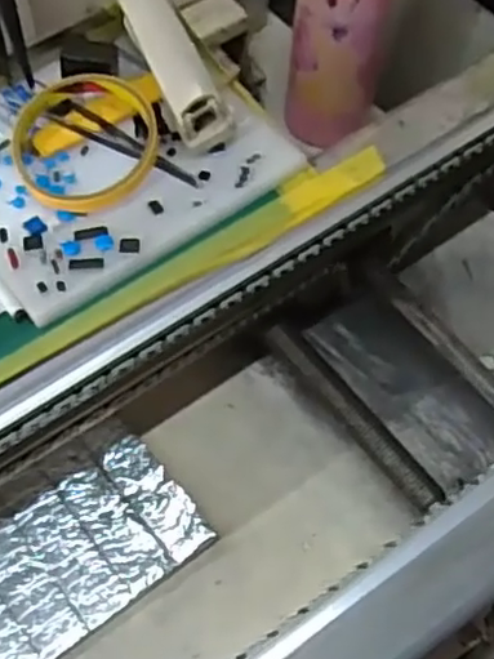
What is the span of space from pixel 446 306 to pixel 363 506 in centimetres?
16.9

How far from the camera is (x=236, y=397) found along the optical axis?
535 mm

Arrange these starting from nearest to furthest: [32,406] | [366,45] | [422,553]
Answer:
1. [422,553]
2. [32,406]
3. [366,45]

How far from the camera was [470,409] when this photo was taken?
53.4 centimetres

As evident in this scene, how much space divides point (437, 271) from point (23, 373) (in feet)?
1.057

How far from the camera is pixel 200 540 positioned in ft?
1.538

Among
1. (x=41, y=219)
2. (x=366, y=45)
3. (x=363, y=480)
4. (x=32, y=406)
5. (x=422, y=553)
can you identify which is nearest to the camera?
(x=422, y=553)

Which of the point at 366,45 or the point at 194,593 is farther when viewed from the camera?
the point at 366,45

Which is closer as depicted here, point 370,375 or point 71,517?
point 71,517

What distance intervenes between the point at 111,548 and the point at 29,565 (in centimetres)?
5.2

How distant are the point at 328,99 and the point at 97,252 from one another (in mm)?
256

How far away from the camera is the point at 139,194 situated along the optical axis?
18.26 inches

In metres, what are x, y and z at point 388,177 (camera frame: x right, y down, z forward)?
(0.085, -0.088, 0.498)

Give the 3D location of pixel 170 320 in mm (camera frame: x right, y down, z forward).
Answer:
(-43, -4, 440)

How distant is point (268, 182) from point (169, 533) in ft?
0.714

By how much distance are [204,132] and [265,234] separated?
2.70 inches

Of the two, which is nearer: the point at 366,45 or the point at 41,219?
the point at 41,219

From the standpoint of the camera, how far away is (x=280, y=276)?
18.48 inches

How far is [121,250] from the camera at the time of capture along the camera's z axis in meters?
0.440

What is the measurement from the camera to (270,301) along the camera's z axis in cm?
48.3

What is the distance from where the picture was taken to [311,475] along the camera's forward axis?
505 mm

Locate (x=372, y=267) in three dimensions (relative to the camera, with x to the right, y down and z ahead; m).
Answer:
(0.085, -0.039, 0.555)

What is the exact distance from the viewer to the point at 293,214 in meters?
0.470
